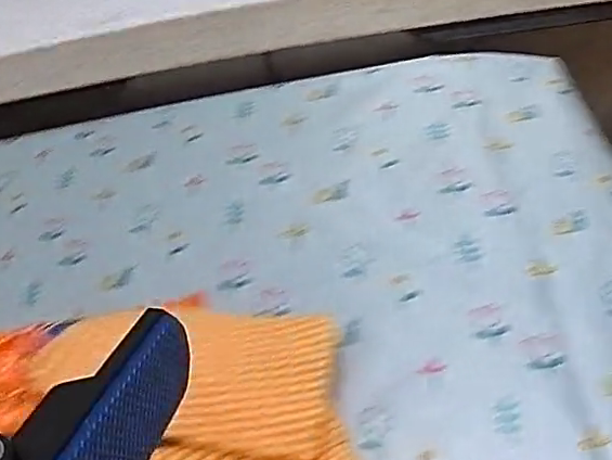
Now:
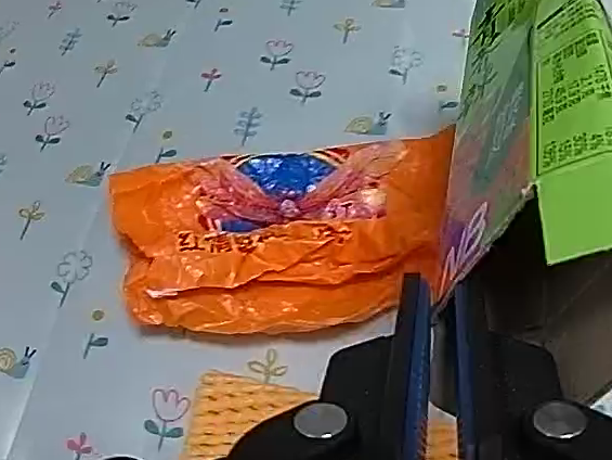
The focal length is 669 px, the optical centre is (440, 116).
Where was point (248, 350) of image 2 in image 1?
out of view
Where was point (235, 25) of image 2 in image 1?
[24, 209]
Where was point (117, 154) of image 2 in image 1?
out of view
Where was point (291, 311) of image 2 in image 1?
hidden
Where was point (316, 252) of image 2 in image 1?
hidden
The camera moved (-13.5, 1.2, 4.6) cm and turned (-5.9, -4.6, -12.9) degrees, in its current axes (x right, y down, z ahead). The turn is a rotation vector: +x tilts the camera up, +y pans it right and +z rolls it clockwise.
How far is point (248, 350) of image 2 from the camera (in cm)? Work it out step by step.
In image 1: out of view, so can't triangulate
Depth by eye ≈ 23.2 cm
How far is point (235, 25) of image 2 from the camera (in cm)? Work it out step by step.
In image 1: (24, 209)
Lens distortion: too large to triangulate
Depth by eye ≈ 36.2 cm
